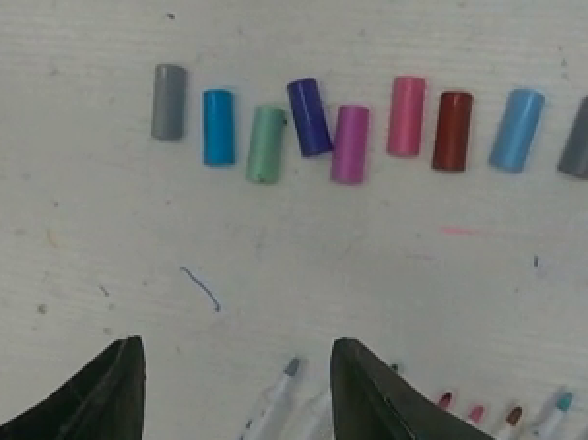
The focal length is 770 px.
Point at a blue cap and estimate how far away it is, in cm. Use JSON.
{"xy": [519, 126], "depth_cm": 28.8}
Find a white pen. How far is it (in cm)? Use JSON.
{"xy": [272, 411], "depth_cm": 32.0}
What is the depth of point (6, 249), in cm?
34.2
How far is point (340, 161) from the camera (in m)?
0.30
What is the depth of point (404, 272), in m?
0.31
